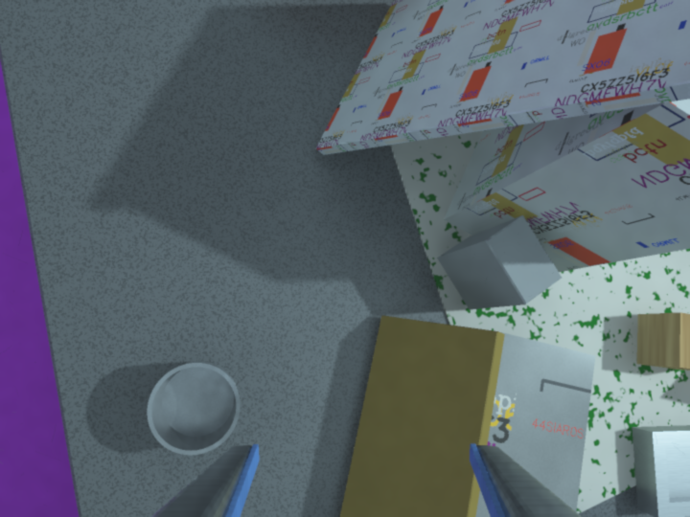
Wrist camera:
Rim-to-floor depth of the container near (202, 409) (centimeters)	3.0 cm
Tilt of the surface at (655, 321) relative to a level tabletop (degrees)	90°
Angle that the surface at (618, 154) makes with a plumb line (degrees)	0°
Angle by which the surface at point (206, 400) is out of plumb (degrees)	90°
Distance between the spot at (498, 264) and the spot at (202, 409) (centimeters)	18.1 cm
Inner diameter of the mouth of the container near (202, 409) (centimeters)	4.1 cm
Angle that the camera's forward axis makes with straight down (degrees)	15°
